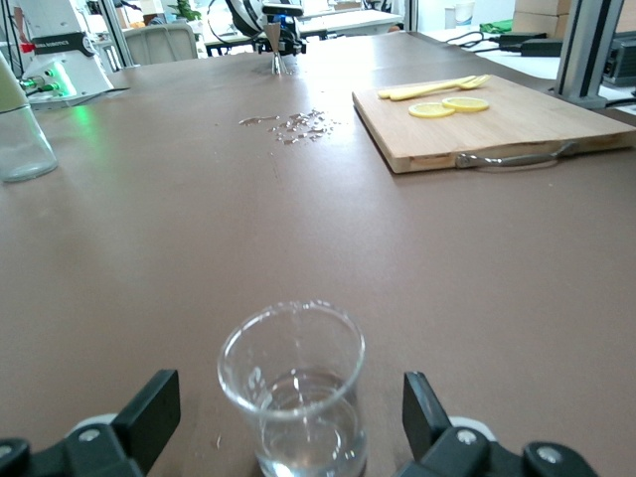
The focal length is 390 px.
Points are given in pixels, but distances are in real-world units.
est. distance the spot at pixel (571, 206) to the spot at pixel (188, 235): 307 millimeters
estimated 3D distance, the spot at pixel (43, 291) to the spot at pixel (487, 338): 294 millimeters
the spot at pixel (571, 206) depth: 294 millimeters
